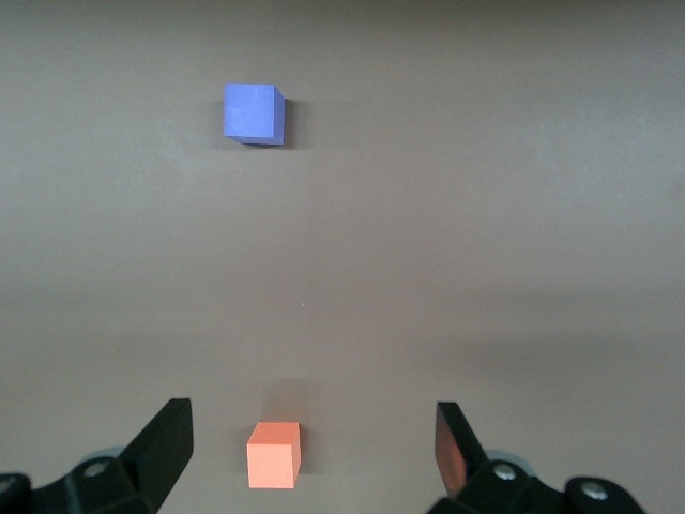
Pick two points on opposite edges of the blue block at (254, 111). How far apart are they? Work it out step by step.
Physical span ≈ 6.7 cm
Opposite edges: (253, 143), (255, 84)
Span in the image = √((255 - 253)² + (143 - 84)²) = 59 px
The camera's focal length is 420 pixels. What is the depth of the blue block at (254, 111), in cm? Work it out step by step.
Depth = focal length × physical span / span in the image = 420 × 6.7 / 59 = 47.7 cm
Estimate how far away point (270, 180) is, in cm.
55.3
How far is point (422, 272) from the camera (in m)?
0.56
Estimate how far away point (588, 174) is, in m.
0.53
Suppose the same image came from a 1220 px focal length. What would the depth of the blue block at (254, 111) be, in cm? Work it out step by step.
Depth = focal length × physical span / span in the image = 1220 × 6.7 / 59 = 138.5 cm
